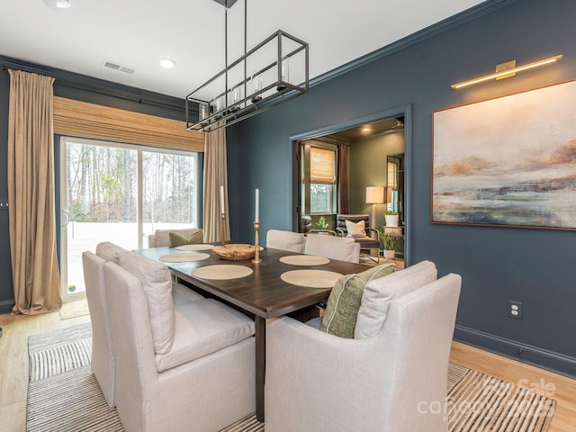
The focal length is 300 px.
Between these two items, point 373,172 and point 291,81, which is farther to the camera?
point 373,172

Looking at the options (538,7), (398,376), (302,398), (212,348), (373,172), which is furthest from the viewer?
(373,172)

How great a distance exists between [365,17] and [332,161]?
4.09 metres

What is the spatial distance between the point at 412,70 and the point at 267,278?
232cm

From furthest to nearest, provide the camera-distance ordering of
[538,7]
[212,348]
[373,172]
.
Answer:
[373,172] → [538,7] → [212,348]

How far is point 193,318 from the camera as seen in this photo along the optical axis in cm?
164

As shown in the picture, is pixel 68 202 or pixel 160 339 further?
pixel 68 202

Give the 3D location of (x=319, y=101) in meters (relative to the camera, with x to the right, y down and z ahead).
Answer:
(0.38, -1.37, 3.62)

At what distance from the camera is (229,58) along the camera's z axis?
3053 mm

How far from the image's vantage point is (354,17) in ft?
7.95

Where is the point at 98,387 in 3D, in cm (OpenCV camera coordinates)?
(-119, 108, 190)

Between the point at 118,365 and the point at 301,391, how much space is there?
0.95m

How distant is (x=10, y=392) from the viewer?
1847mm

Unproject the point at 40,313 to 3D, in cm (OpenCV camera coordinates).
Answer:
(-262, 103, 319)

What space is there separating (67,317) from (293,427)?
116 inches

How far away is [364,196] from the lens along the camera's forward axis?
21.9 feet

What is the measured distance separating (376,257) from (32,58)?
18.5 feet

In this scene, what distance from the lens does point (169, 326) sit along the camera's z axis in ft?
4.45

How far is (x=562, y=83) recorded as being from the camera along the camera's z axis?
197 cm

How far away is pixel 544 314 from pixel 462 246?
0.67 metres

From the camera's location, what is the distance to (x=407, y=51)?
2.77 metres

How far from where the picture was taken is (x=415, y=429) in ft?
3.73
